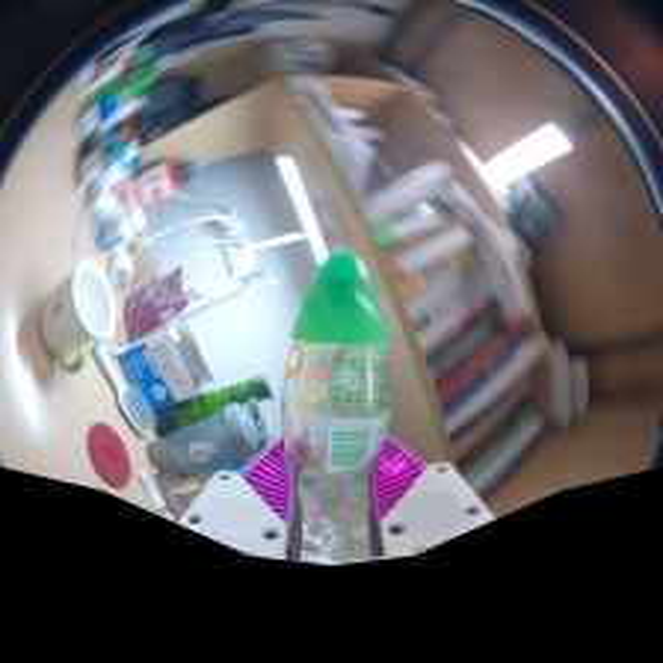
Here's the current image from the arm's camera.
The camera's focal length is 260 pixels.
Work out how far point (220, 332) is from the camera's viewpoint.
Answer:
Approximately 0.631 meters
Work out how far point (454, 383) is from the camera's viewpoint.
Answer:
Approximately 0.391 meters
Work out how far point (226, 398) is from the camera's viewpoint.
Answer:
Approximately 0.446 meters
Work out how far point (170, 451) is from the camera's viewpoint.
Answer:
Approximately 0.318 meters
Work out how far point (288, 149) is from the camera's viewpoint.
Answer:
Approximately 0.449 meters
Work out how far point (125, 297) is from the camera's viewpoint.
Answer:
Approximately 0.430 meters
